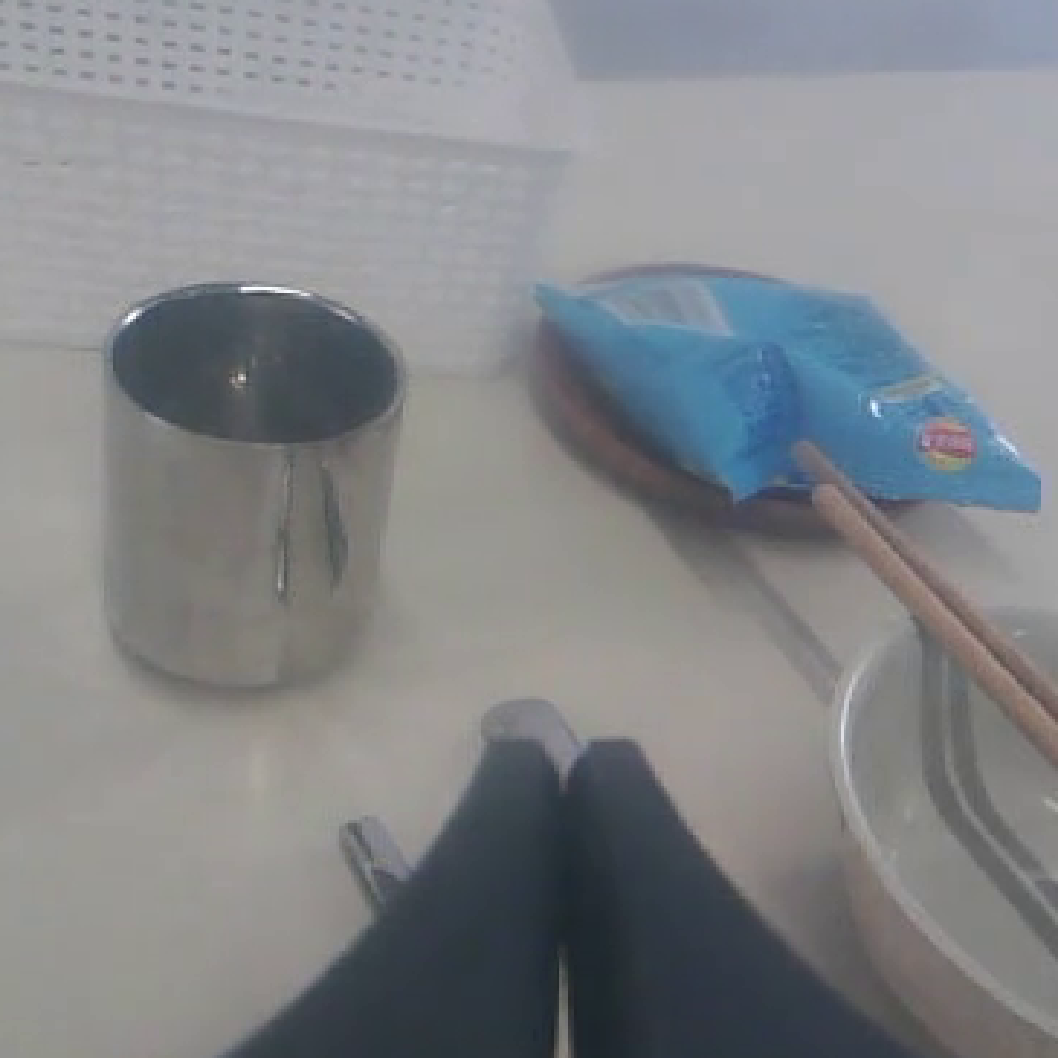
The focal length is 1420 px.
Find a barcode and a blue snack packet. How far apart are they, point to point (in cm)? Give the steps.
Barcode: at (650, 302), depth ≈ 46.7 cm
Blue snack packet: at (734, 369), depth ≈ 42.5 cm
Difference in the image plane ≈ 3.4 cm
Depth difference = 46.7 − 42.5 = 4.2 cm
Distance = √(difference in the image plane² + depth difference²) = √(3.4² + 4.2²) = 5.4 cm
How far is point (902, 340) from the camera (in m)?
0.48
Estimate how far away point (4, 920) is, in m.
0.30
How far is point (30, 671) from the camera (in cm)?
35.3
